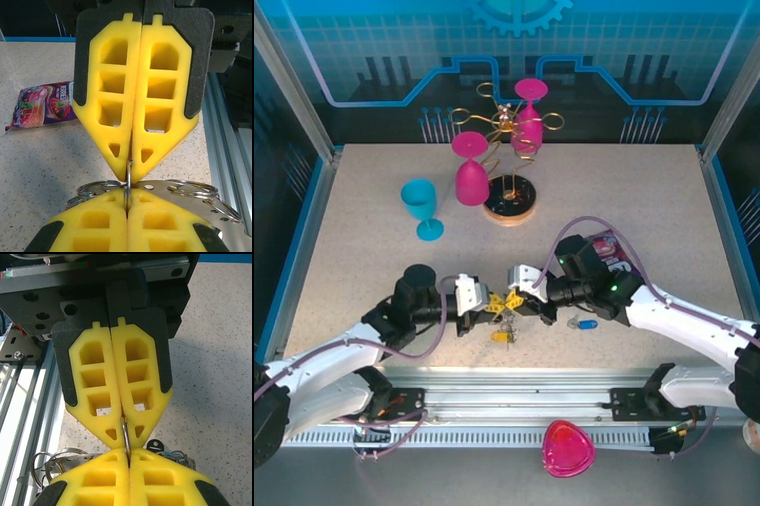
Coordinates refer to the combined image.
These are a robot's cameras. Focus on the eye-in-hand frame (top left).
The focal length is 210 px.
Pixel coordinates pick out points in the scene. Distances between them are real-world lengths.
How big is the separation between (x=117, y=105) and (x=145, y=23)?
32mm

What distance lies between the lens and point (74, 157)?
1.018 feet

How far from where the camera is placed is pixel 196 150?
30.6 cm

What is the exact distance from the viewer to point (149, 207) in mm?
73

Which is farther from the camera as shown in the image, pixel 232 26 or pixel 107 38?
pixel 232 26

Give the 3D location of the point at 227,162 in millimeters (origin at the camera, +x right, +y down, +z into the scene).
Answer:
(146, 53, 295)

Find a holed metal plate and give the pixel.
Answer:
[230, 223]

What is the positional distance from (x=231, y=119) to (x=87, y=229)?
348 millimetres

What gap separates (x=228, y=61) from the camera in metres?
0.12

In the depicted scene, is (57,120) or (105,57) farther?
(57,120)

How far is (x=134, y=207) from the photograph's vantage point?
73 millimetres

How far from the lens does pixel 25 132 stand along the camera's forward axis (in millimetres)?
356

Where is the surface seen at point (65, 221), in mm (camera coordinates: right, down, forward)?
(-19, 30, 65)

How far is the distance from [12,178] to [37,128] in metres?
0.10

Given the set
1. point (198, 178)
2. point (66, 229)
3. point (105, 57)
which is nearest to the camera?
point (66, 229)

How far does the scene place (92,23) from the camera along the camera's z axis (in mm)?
78

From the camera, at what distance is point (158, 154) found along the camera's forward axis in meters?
0.08

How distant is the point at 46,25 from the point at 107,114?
74.8 cm
